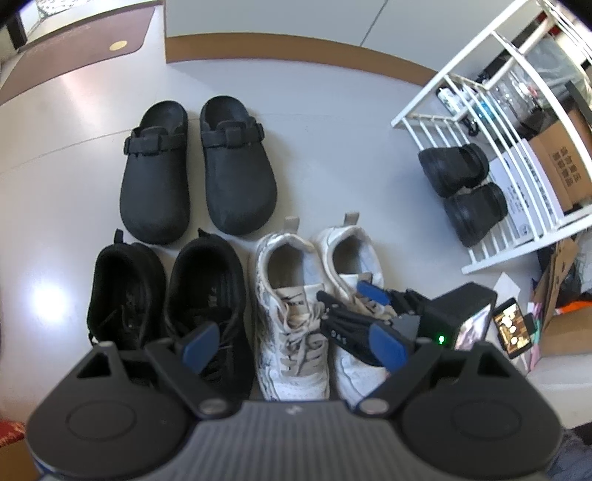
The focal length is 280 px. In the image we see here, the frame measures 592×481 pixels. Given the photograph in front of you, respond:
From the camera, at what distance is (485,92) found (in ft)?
1.619

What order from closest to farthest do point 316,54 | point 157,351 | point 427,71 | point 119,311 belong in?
point 157,351 < point 119,311 < point 316,54 < point 427,71

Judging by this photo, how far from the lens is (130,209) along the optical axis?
345 mm

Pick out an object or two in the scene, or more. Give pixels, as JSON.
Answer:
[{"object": "white wire rack", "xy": [500, 122]}, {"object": "brown mat", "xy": [74, 48]}]

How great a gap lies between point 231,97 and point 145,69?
0.281 meters

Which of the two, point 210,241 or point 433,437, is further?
point 210,241

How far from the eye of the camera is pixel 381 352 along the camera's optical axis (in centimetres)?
12.3

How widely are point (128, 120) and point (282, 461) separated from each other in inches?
23.95

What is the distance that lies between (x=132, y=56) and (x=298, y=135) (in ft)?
1.709

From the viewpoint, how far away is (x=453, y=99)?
2.267 feet

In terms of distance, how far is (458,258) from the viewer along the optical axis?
554 mm

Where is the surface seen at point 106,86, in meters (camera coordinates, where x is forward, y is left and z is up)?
(0.433, 0.444, 0.414)

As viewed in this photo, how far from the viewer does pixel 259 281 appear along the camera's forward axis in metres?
0.341

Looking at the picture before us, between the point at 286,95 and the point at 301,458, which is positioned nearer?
the point at 301,458

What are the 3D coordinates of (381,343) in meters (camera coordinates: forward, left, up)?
(0.123, -0.042, -0.040)

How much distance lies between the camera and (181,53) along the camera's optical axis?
1.540ft

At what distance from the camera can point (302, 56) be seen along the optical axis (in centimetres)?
56.8

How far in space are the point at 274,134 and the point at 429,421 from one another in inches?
21.29
